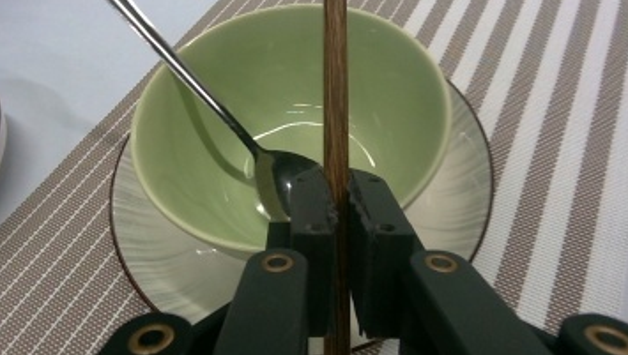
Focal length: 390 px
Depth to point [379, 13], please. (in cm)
28.5
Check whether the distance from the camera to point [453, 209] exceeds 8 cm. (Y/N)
Y
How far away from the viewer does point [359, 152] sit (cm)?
20.3
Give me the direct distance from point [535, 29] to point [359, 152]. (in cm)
16.3
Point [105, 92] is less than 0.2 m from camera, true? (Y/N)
N
